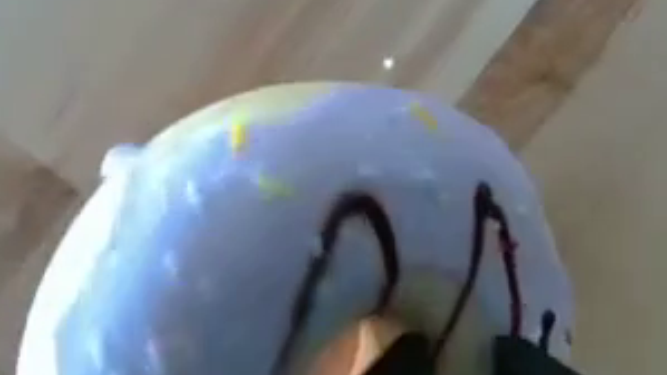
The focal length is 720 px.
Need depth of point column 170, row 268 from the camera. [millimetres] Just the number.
89
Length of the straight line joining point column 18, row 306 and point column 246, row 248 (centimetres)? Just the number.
6.4
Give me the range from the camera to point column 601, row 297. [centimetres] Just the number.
13.5
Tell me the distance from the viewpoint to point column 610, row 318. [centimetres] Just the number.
13.5
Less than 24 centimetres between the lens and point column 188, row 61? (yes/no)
yes
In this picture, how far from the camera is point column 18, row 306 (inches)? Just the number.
5.3
